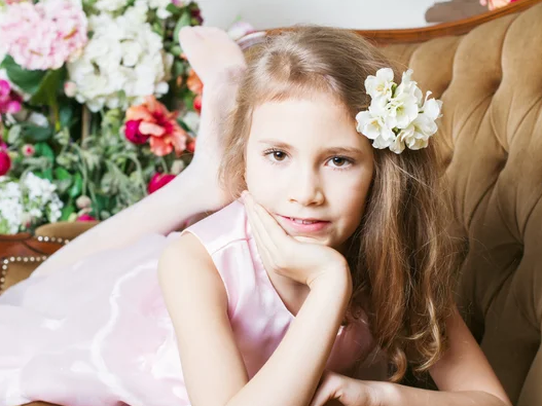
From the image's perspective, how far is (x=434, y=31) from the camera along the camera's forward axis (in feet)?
7.02

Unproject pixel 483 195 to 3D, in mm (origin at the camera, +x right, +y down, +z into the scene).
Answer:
(537, -18, 1762)

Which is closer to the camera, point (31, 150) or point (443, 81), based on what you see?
point (443, 81)

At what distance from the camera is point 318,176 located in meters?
1.18

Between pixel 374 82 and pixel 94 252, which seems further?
pixel 94 252

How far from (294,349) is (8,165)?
1.80m

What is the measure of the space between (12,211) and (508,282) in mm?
1710

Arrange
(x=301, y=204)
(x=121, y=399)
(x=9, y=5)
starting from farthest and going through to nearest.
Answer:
(x=9, y=5), (x=121, y=399), (x=301, y=204)

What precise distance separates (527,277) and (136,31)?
1.65m

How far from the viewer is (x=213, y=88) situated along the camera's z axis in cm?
191

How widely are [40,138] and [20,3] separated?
496 millimetres

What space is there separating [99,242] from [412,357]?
0.87m

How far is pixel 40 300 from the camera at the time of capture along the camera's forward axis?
164 cm

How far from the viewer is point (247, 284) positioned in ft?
4.37

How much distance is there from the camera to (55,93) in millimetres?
2581

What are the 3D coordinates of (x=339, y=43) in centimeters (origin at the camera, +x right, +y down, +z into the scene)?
(13, -30, 129)

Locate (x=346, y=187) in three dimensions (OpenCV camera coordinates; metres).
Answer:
(0.13, -0.03, 1.21)

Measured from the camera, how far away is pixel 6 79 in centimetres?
263

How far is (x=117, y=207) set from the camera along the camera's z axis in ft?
8.69

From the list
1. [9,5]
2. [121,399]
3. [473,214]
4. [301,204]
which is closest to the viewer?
[301,204]

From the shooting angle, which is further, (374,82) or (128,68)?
(128,68)

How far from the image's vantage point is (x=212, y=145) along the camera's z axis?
191cm

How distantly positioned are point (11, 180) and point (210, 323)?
1.66 m
